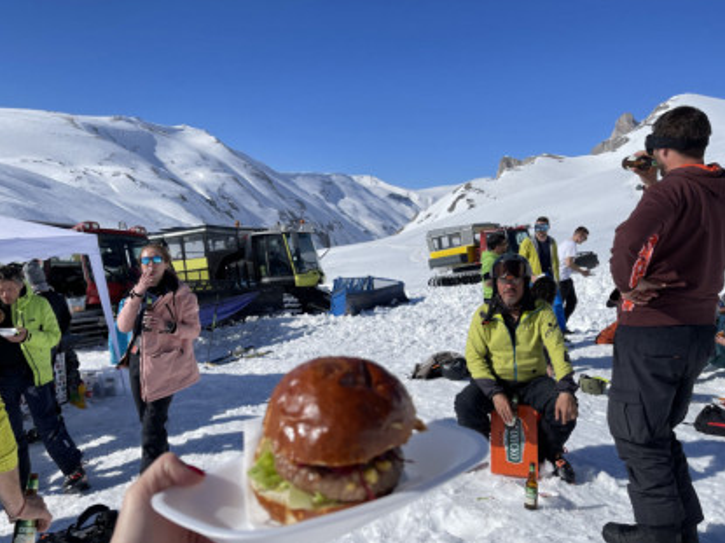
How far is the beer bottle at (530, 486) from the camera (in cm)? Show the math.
Endpoints: (532, 462), (531, 510)
Real size ~ 34.0 cm
Apparent size = sqrt((532 - 531)**2 + (510 - 462)**2) = 48 px
Focal length ~ 450 px
Depth = focal length * real size / apparent size = 450 * 34.0 / 48 = 318.8 cm
